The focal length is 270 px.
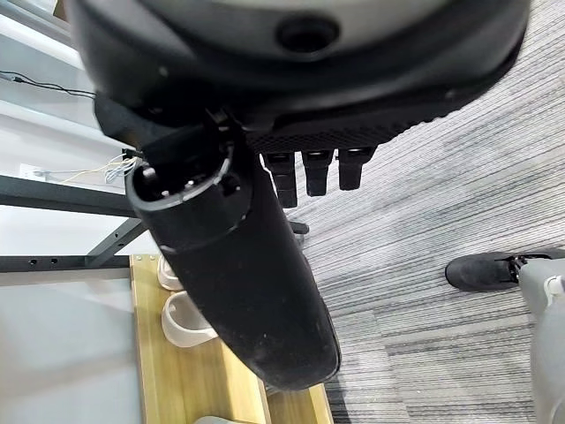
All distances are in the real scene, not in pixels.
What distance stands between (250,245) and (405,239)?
611 mm

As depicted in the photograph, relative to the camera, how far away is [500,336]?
1.601ft

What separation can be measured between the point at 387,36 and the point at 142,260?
0.681 metres

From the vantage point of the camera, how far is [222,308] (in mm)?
79

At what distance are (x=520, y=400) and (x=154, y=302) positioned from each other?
0.731m

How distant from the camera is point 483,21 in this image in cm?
4.3

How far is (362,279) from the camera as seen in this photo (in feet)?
2.144

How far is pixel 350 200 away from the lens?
0.696 metres

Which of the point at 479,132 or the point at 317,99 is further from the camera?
the point at 479,132

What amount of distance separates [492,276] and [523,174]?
0.202m

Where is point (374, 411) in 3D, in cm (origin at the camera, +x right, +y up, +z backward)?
(21.4, -43.4, -60.1)

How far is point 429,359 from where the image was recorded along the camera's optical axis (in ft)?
1.809

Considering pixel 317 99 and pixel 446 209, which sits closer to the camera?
pixel 317 99

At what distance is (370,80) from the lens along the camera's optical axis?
0.049 m

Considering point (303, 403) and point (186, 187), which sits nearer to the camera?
point (186, 187)

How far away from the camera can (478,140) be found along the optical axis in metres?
0.546

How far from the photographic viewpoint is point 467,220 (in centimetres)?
54.0

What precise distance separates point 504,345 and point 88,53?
0.676m

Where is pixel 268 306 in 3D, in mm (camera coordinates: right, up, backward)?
(-4, -27, -83)

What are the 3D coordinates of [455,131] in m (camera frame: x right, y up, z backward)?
(0.378, 0.190, -0.571)

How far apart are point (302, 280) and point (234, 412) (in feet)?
1.606
